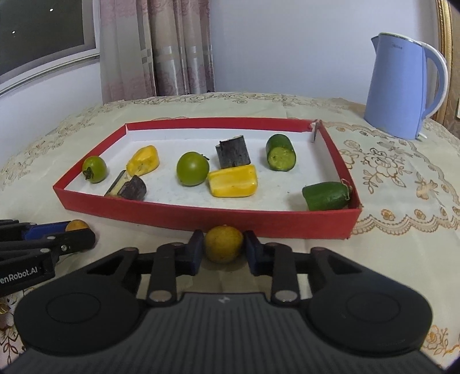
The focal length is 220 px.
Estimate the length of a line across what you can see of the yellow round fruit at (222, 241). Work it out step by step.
Real size: about 2.7 cm
Opposite edges: (219, 263), (226, 225)
Size in the image = sqrt((226 - 219)^2 + (263 - 225)^2) = 39 px
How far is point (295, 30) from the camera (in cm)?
85.2
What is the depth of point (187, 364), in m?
0.033
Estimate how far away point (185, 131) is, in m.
0.328
